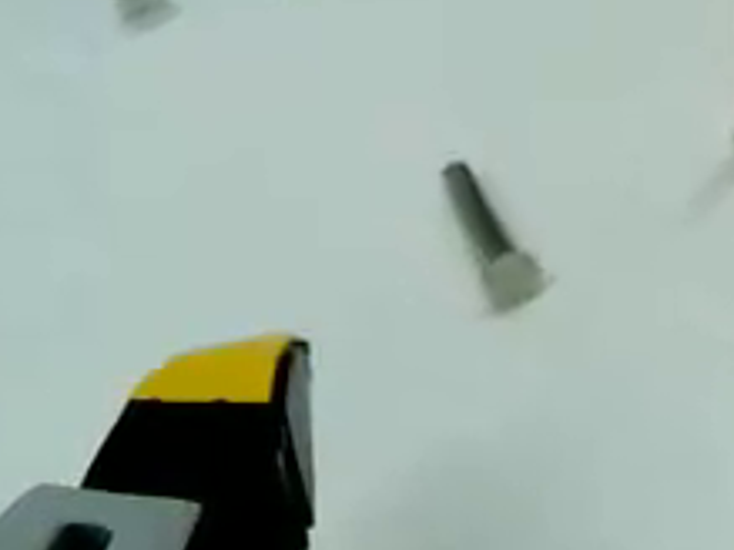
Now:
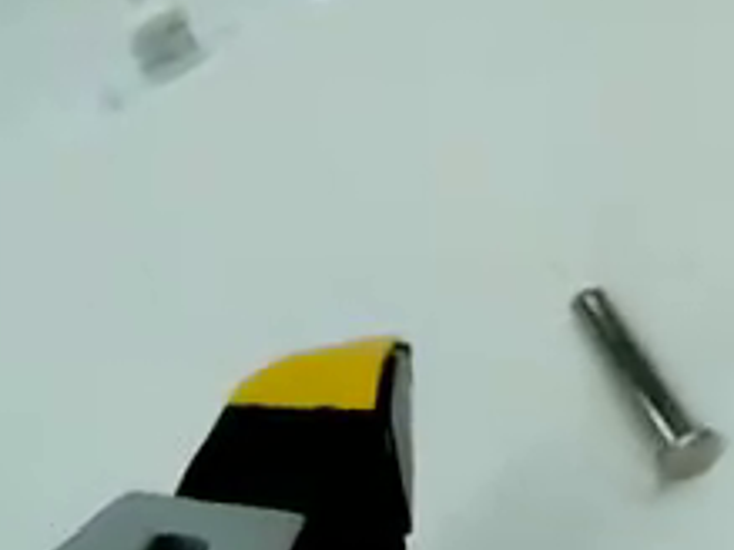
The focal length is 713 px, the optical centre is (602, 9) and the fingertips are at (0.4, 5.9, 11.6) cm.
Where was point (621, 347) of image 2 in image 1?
[474, 199]
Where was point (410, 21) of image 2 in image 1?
out of view
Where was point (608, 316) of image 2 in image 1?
[466, 179]
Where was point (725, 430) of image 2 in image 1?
[552, 268]
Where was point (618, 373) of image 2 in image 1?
[468, 219]
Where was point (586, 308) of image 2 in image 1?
[450, 174]
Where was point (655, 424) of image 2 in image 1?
[482, 241]
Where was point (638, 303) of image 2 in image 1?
[497, 178]
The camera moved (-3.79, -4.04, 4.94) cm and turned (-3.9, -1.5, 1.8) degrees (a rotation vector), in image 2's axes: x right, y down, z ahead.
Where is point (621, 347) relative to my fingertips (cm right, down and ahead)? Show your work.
Same point in image 1: (474, 199)
Lens distortion: too large to triangulate
Depth by eye ≈ 16.7 cm
Right of the camera ≈ 0.5 cm
Down from the camera ≈ 8.6 cm
From the fingertips = (right, down, depth) - fingertips = (0.5, 8.6, 16.7) - (0.4, 5.9, 11.6) = (0.1, 2.7, 5.1) cm
Between the fingers? no
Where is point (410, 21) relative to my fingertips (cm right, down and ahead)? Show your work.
Same point in image 1: out of view, so can't triangulate
Depth by eye ≈ 34.4 cm
Right of the camera ≈ -9.5 cm
Down from the camera ≈ 0.6 cm
From the fingertips = (right, down, depth) - fingertips = (-9.5, 0.6, 34.4) - (0.4, 5.9, 11.6) = (-9.9, -5.3, 22.8) cm
Between the fingers? no
